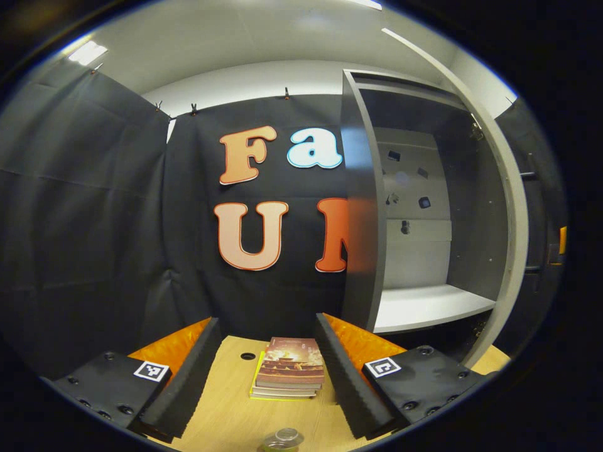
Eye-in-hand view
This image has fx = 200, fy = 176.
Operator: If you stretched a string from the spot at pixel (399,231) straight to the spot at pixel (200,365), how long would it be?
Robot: 64.3cm
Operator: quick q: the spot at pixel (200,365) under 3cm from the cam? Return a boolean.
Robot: False
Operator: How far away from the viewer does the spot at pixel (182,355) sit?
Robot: 7.2cm
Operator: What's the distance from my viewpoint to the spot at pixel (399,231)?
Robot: 59.5cm
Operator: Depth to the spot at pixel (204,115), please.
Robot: 83.9cm
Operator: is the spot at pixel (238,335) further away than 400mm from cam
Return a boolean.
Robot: True
